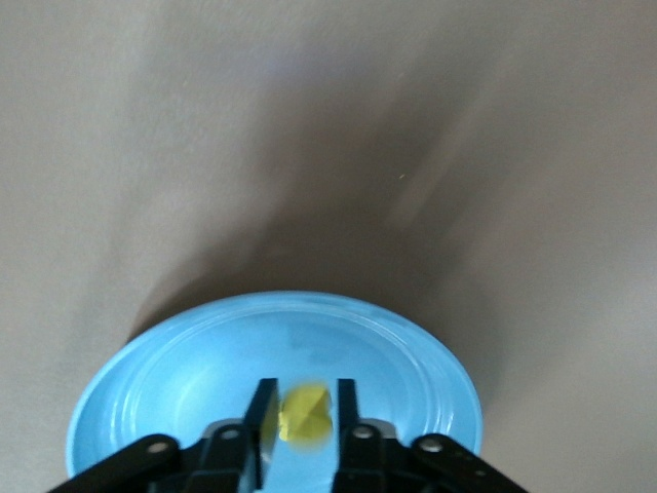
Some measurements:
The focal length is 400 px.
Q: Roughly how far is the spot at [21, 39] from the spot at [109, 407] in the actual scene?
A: 15.1 centimeters.
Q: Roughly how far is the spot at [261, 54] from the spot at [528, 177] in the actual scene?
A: 12.1 centimeters.
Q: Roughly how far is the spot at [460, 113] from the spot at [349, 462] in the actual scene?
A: 13.2 centimeters.
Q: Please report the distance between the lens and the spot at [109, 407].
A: 18.1 centimeters.
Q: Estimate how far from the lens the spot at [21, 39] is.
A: 13.3 centimeters.
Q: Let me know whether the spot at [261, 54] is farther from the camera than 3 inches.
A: Yes.
